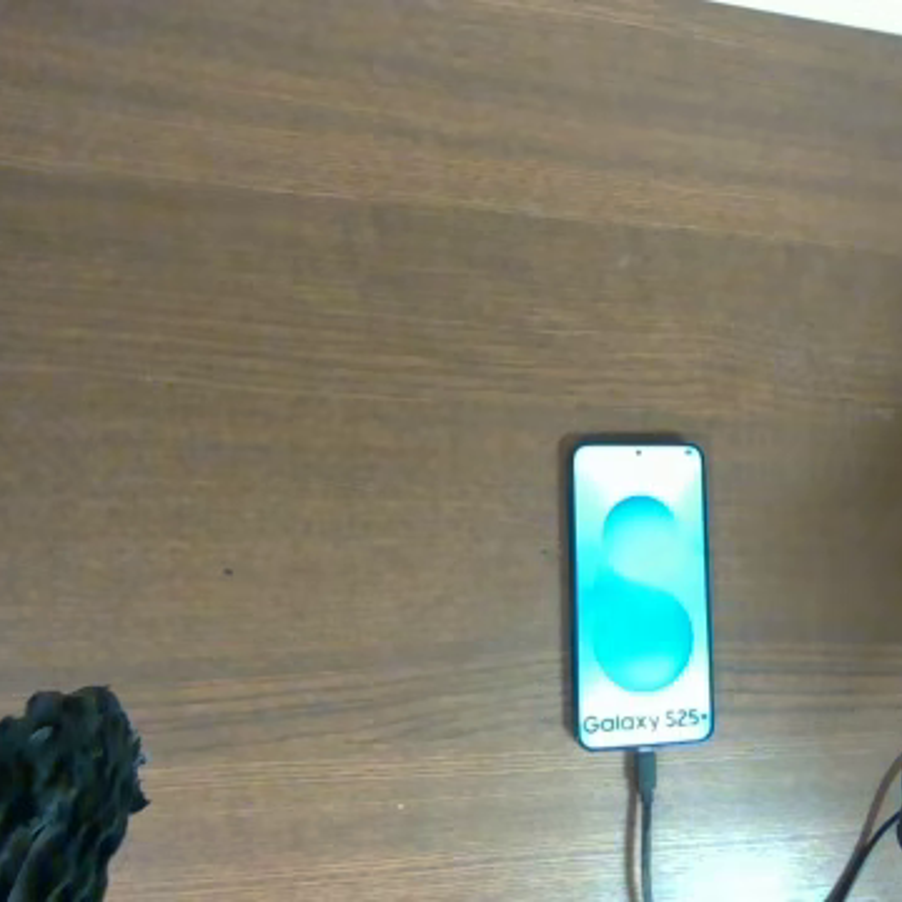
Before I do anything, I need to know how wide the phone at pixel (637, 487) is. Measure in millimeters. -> 74 millimeters
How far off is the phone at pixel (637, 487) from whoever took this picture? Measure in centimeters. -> 43.3 centimeters
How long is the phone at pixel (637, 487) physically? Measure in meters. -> 0.156 meters
